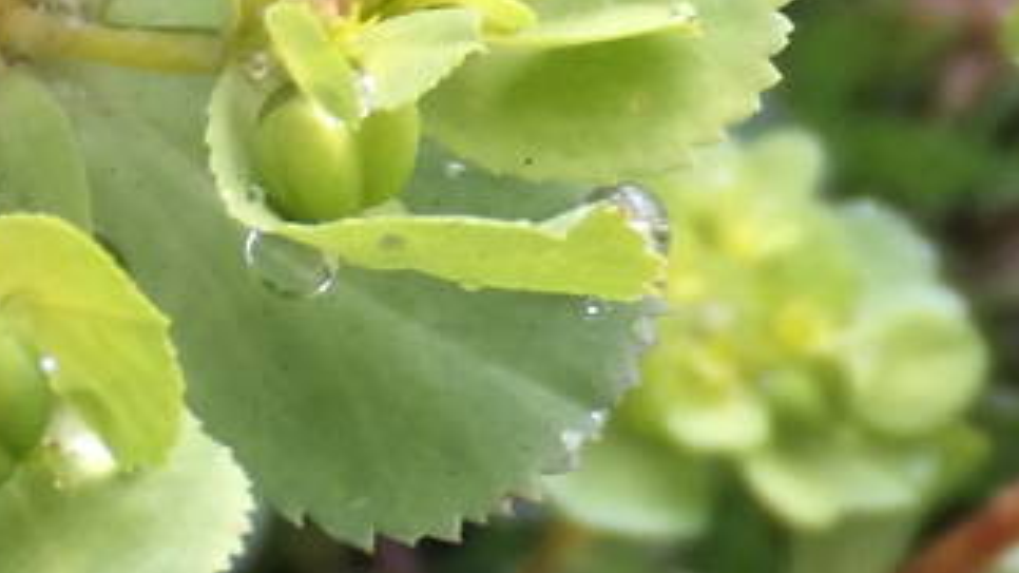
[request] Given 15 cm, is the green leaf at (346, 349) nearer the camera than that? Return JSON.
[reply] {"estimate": true}
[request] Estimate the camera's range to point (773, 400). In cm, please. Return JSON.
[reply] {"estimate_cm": 9.0}
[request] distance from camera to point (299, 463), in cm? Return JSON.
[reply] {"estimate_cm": 7.2}
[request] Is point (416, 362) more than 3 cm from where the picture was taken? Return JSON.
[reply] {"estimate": true}
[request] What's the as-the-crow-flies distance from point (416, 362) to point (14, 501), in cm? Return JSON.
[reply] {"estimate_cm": 0.8}
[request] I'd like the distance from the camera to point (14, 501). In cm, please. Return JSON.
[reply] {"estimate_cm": 7.0}
